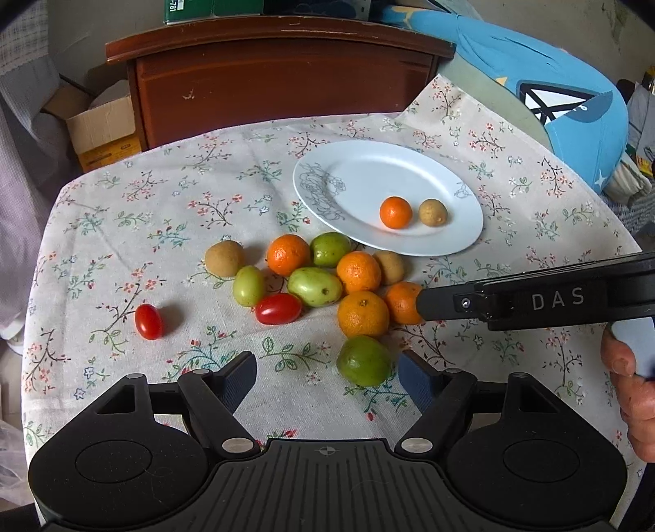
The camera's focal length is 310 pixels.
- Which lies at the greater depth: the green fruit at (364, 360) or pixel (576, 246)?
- My answer is pixel (576, 246).
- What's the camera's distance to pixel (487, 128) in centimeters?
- That's 34.9 cm.
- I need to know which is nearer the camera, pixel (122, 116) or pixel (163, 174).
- I'd say pixel (163, 174).
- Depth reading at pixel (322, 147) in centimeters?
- It's about 33.7 cm away.
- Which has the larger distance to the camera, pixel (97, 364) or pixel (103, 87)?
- Pixel (103, 87), I'd say.
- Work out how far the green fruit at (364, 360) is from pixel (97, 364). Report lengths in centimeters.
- Approximately 18.0 cm.
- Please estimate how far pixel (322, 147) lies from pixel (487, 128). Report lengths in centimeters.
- Roughly 23.9 cm in a straight line.
